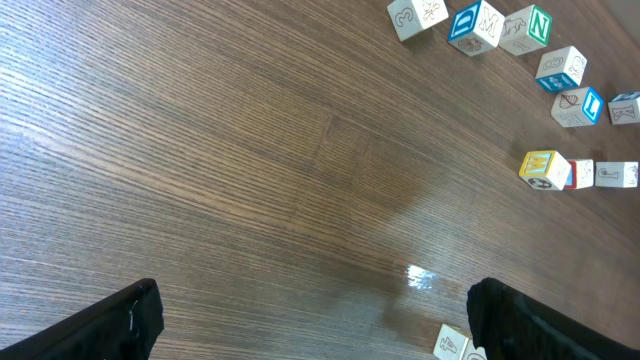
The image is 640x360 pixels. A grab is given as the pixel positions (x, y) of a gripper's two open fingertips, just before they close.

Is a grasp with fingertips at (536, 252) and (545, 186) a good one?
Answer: No

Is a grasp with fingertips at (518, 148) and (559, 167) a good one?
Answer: Yes

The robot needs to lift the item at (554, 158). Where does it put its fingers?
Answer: [[524, 193], [548, 148]]

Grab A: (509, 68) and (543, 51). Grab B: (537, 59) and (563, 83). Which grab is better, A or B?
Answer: B

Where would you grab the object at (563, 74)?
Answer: [[536, 93], [559, 43]]

